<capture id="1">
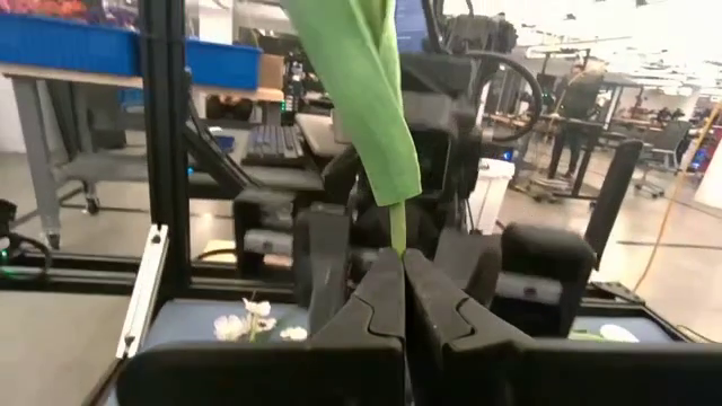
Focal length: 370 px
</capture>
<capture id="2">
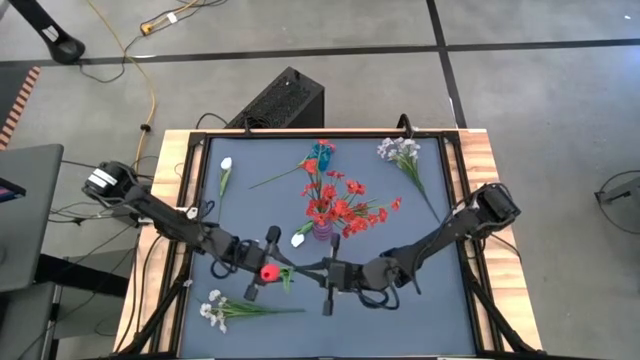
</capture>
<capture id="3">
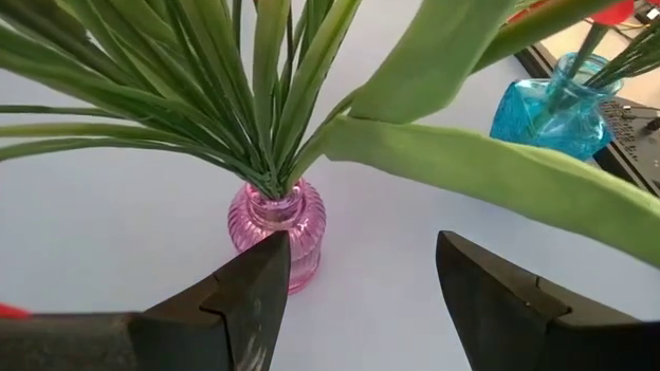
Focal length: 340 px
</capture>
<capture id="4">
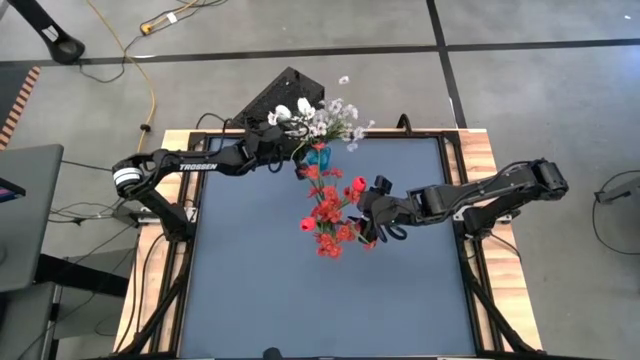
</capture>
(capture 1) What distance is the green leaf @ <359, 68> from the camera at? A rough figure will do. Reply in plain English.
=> The green leaf @ <359, 68> lies at roughly 10cm from the camera.
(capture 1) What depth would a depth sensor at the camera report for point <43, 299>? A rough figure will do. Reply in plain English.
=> The camera is separated from point <43, 299> by 44cm.
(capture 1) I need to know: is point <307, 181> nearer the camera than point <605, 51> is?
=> Yes
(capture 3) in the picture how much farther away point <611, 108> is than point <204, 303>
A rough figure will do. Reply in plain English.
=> The distance from the camera to point <611, 108> exceeds that to point <204, 303> by 34cm.
